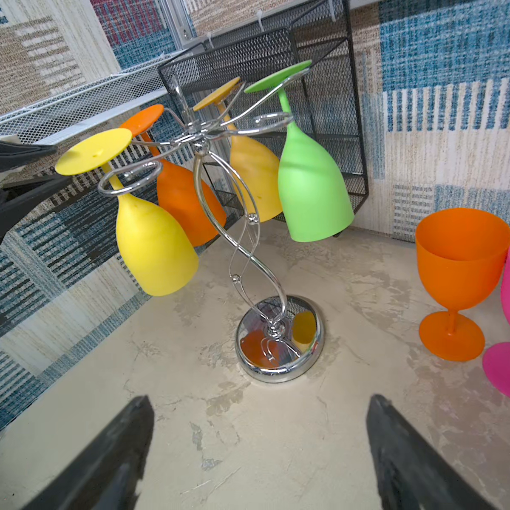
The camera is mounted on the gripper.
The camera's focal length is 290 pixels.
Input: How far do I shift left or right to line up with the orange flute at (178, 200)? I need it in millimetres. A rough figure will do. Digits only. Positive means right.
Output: -109
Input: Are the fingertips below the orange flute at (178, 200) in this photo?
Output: yes
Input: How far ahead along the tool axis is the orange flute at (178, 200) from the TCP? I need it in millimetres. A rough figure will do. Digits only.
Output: 308
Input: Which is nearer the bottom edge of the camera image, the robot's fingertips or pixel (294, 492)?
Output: pixel (294, 492)
